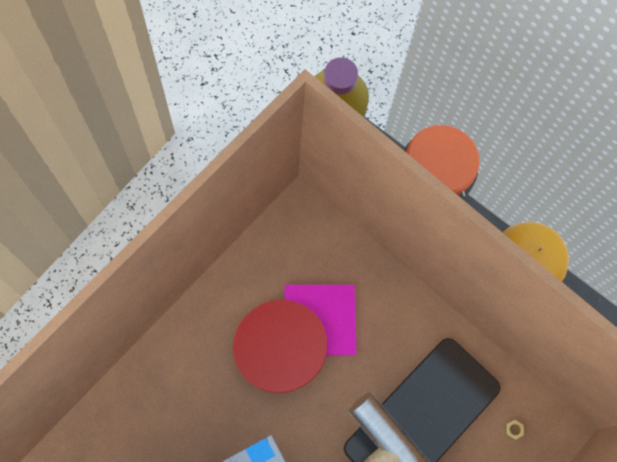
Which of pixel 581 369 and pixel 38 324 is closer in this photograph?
pixel 581 369

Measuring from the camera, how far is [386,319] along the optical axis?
88.8 centimetres

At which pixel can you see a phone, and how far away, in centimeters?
(434, 402), 85.9 centimeters

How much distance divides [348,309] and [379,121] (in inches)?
31.20

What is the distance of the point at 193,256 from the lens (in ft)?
2.70

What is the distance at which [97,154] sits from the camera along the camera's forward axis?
1.38 meters

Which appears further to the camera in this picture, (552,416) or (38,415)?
(552,416)

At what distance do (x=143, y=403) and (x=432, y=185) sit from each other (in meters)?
0.36

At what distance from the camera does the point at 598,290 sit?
4.809 ft

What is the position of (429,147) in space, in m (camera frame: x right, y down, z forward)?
(0.109, -0.076, 0.816)

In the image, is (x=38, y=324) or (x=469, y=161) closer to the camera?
(x=469, y=161)

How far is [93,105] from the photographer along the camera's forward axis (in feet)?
4.14

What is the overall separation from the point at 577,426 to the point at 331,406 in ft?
0.78

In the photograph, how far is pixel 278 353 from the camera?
33.87 inches

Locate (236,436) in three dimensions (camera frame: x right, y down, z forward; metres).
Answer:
(-0.068, 0.194, 0.851)

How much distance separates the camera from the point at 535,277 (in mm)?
688

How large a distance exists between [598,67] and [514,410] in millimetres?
401

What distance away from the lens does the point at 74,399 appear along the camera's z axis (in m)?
0.84
